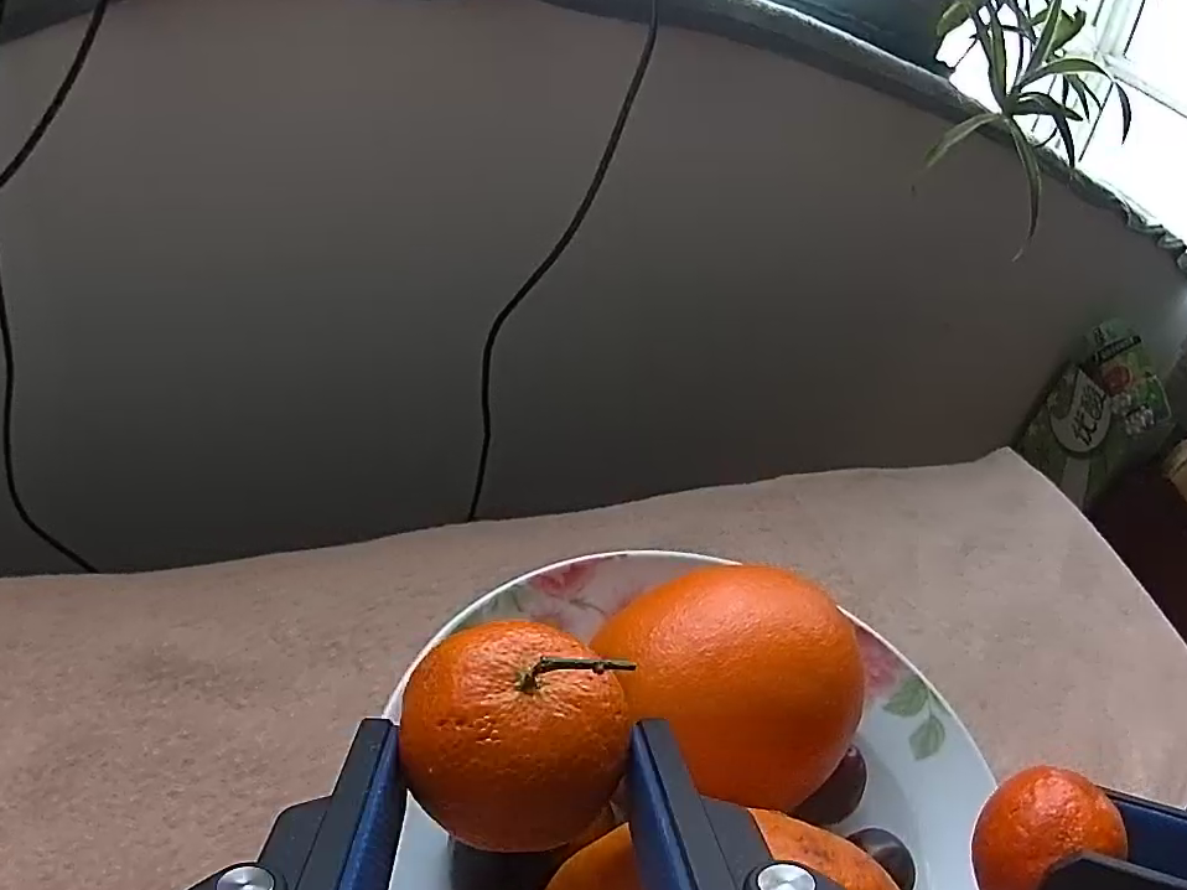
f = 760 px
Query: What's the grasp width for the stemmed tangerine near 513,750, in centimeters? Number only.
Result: 3.3
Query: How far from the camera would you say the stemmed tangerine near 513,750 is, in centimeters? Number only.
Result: 10.2
